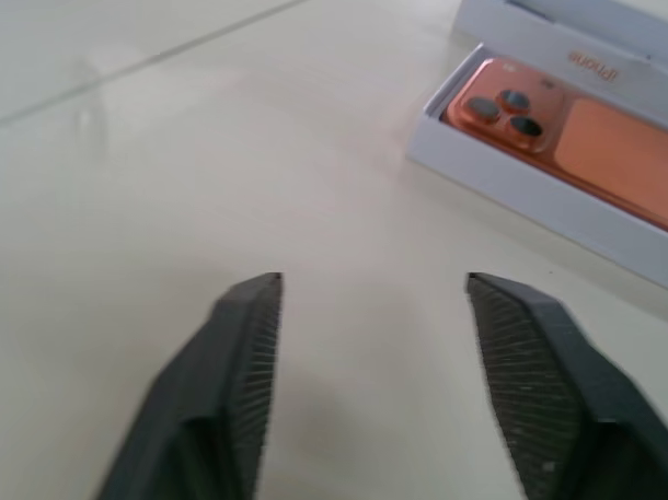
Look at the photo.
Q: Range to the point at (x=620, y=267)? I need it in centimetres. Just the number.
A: 18.1
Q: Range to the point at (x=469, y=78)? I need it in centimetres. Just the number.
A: 21.1
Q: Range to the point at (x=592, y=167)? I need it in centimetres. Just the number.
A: 18.1
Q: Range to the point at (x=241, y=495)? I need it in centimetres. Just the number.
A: 6.8
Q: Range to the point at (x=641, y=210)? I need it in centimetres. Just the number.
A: 16.9
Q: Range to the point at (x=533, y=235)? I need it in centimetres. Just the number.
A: 18.3
